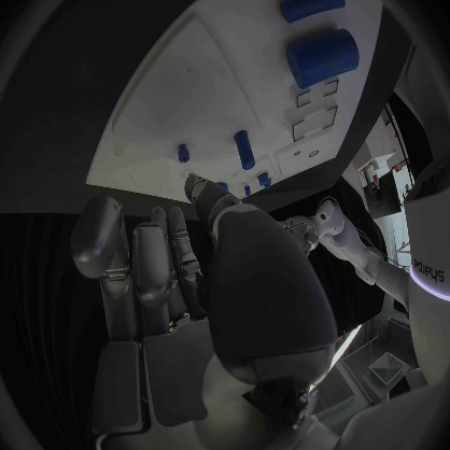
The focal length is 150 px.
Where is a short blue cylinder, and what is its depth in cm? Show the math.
Pixel: (242, 142)
Endpoints: (240, 132), (249, 168)
Apparent span = √((249 − 240)² + (168 − 132)²) = 37 px
Physical span ≈ 3.8 cm
Distance = focal length × physical span ÷ apparent span = 150 × 3.8 ÷ 37 = 15.4 cm
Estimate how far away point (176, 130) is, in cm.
12.9
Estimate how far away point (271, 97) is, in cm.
12.9
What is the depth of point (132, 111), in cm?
9.1
